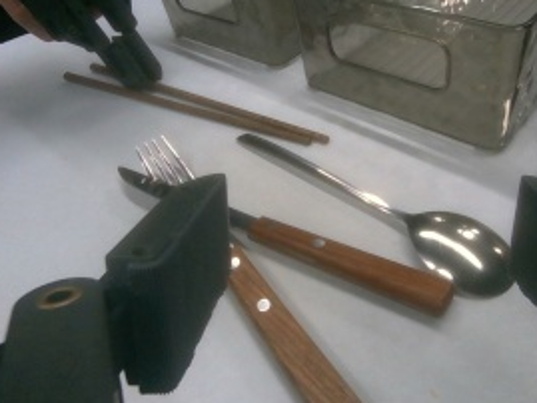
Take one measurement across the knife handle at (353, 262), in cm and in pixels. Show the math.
Actual size ≈ 9.7 cm
Edge pixels: (252, 222), (449, 301)
Size in pixels = √((449 − 252)² + (301 − 222)²) = 212 px
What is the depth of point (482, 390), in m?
0.158
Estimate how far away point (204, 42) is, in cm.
39.5
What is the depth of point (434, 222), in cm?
21.0
